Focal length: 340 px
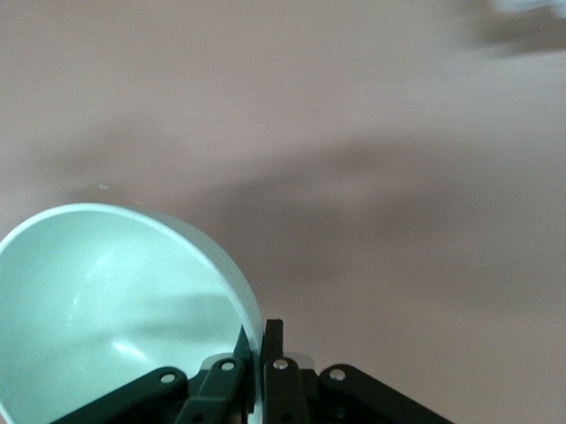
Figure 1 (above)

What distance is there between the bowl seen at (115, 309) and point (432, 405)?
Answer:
30.0 centimetres
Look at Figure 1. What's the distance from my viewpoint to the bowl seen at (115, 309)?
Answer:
19.1 centimetres
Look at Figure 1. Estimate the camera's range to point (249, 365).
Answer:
12.7 centimetres
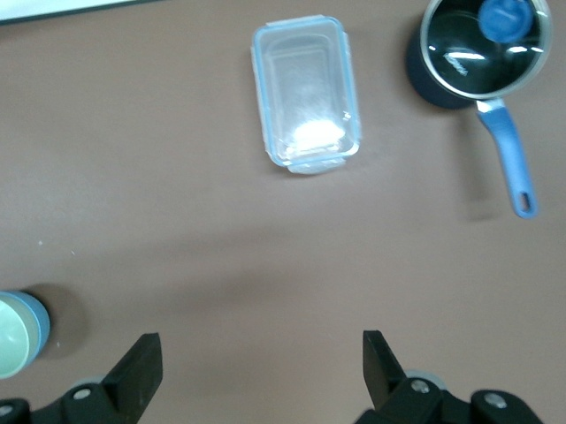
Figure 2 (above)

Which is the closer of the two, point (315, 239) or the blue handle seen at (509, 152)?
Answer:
the blue handle seen at (509, 152)
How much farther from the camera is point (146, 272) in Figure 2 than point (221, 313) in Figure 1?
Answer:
41.4 centimetres
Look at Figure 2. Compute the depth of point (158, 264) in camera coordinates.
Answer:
60.3 centimetres
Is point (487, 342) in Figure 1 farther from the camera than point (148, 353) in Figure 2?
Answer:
yes
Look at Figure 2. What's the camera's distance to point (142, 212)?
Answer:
59.7 centimetres
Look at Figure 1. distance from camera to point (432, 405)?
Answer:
32.3 centimetres
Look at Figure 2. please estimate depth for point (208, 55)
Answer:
57.3 centimetres
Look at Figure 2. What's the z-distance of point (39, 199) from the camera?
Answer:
60.3 centimetres
